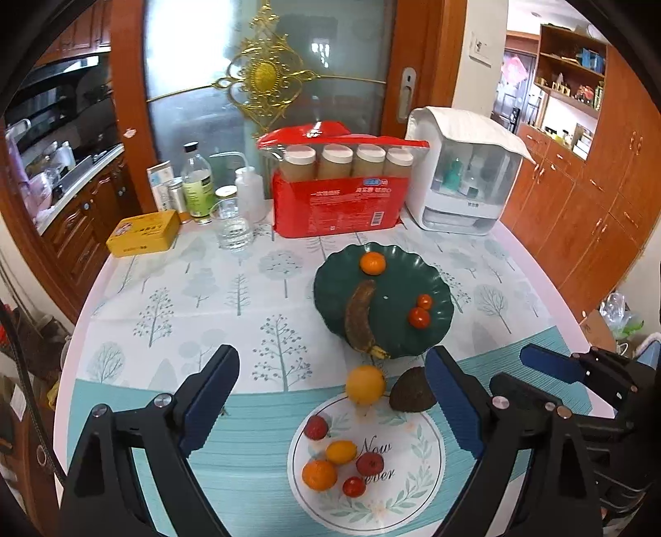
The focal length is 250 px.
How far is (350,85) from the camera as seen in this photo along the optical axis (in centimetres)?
48.9

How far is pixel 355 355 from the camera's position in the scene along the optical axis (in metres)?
0.360

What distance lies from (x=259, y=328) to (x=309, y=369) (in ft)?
0.335

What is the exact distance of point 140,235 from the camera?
1.485 ft

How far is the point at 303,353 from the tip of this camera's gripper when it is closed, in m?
0.241

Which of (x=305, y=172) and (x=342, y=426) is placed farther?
(x=305, y=172)

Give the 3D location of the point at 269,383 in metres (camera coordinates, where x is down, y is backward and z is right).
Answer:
(0.142, -0.322, -0.081)

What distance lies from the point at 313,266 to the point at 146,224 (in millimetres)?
419

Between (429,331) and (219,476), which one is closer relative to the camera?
(219,476)

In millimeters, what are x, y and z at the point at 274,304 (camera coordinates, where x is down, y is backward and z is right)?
(41, -413, -91)

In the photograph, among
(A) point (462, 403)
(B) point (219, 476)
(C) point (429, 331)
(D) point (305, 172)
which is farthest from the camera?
(D) point (305, 172)

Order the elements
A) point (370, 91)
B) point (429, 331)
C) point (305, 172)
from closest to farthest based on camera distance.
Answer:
point (429, 331)
point (305, 172)
point (370, 91)

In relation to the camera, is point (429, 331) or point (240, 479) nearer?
point (240, 479)

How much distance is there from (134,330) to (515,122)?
3.241 m

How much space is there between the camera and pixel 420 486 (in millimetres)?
228

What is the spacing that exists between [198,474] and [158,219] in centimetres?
53.4

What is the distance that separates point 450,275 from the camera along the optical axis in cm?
48.8

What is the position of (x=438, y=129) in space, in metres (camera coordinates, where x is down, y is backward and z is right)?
(-0.298, -0.404, 0.217)

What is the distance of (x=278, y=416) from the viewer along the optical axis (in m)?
0.292

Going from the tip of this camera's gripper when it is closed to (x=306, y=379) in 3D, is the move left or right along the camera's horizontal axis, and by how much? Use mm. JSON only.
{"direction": "left", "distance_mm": 30}

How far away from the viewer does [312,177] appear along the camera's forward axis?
0.427 m

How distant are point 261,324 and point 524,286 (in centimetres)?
58.7

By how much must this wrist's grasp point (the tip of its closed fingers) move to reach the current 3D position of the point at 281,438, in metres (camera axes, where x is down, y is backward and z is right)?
(0.165, -0.141, -0.059)

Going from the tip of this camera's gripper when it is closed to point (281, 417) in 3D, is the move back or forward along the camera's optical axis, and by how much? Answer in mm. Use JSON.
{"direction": "forward", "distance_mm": 160}

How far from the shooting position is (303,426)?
285mm

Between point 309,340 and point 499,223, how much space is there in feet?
2.308

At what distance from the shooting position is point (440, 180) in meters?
0.489
